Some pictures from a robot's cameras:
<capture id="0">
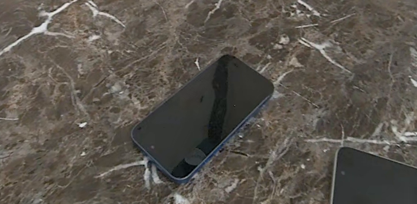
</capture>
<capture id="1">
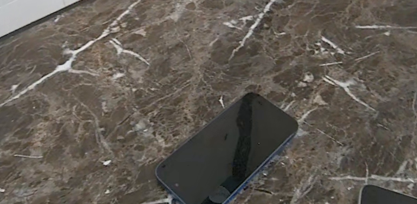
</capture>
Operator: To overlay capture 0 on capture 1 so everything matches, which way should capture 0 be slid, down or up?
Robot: down
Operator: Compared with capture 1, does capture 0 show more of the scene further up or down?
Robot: down
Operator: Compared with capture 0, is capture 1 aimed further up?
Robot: yes
